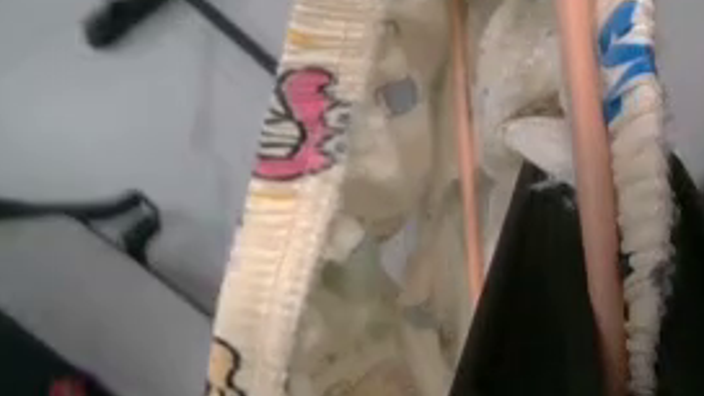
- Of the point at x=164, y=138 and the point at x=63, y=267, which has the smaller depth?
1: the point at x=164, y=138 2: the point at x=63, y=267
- 2
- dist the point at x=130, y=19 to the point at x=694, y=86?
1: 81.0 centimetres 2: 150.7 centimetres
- 1
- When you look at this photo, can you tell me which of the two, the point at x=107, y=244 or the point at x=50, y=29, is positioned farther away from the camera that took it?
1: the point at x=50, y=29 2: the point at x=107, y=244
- 1
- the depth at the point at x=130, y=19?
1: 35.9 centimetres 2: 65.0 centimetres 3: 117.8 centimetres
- 3
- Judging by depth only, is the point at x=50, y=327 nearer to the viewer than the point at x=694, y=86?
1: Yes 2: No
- 1
